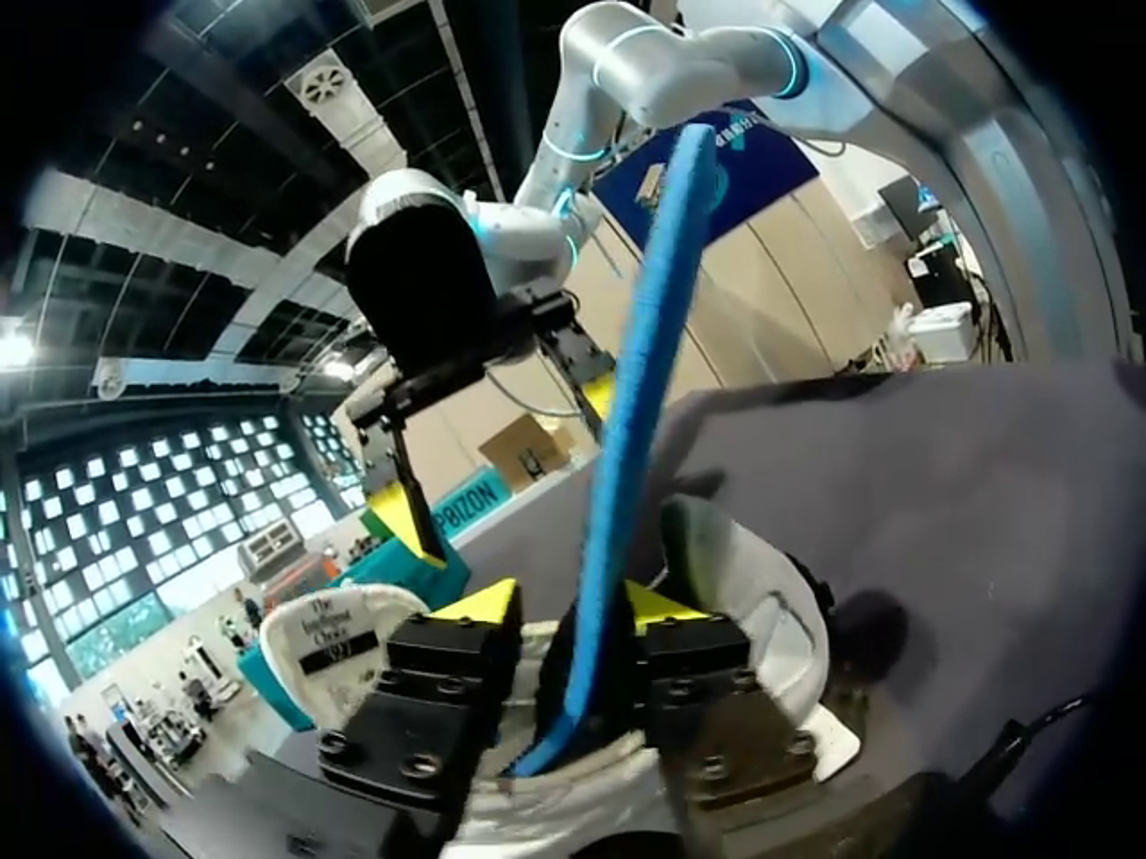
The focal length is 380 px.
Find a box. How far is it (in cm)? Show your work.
Location: (523, 451)
Edges: (506, 426), (543, 476)
Size in pixels = sqrt((543 - 506)^2 + (476 - 426)^2) = 62 px
Actual size: about 26.8 cm
Distance = focal length * actual size / size in pixels = 380 * 26.8 / 62 = 164.3 cm
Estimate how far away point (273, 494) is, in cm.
660.9
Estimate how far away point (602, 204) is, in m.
1.737
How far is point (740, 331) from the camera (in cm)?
206.0
